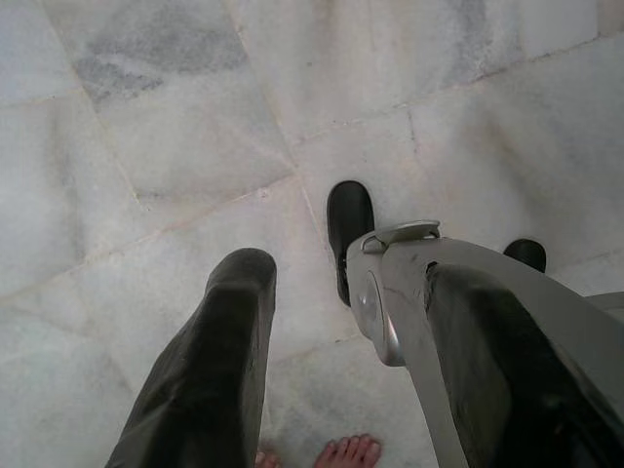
From the camera, how far is the spot at <236, 18>?
(A) 0.595 m (B) 0.915 m
A

Depth estimate for the spot at <5, 197>, please.
(A) 0.361 m (B) 0.622 m (C) 0.122 m (D) 0.210 m
B

what's the real distance the spot at <374, 249> to the spot at <514, 182>
(A) 0.217 m (B) 0.114 m (C) 0.415 m
C

Which one is farther, camera-wise: the spot at <374, 249> or the spot at <514, 182>?
(A) the spot at <514, 182> (B) the spot at <374, 249>
A

Distance of the spot at <559, 248> from the lens?
(A) 0.645 m (B) 0.327 m
A

distance from camera to the spot at <491, 198>?
(A) 0.289 m (B) 0.631 m
B

